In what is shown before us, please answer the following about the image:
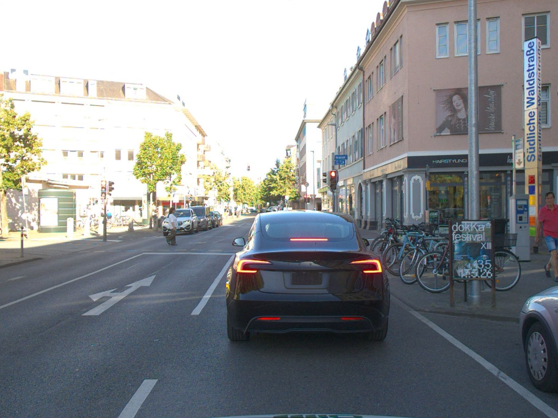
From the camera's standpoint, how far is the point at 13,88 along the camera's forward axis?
77.8m

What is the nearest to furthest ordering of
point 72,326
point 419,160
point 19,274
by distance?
point 72,326 < point 19,274 < point 419,160

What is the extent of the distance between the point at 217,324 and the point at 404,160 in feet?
72.1

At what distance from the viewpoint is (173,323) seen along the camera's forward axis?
747 centimetres

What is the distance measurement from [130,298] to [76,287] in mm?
2415

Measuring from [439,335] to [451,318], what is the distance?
107 cm

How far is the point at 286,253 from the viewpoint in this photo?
5691 mm

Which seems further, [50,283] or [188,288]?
[50,283]

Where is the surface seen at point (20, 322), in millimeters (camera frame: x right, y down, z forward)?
(-3531, 1481, 7755)

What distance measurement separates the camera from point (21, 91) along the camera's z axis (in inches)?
3050

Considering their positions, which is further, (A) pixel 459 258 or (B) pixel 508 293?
(B) pixel 508 293

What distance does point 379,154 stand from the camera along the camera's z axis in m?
34.5

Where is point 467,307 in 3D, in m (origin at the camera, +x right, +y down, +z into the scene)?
(2.81, 1.40, 8.36)

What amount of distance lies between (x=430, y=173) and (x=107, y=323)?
22134mm

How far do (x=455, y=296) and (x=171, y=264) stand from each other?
910 centimetres

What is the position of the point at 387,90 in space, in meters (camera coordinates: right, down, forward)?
(6.20, -6.45, 31.85)

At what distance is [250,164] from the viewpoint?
212 feet

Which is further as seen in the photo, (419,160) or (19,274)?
(419,160)

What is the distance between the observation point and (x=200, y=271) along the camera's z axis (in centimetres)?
1375

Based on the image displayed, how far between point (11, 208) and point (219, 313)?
3679 cm

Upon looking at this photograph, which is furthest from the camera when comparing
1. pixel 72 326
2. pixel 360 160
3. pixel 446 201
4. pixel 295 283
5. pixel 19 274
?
pixel 360 160

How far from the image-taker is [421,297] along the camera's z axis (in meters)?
9.40

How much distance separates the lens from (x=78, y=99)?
79.6 metres
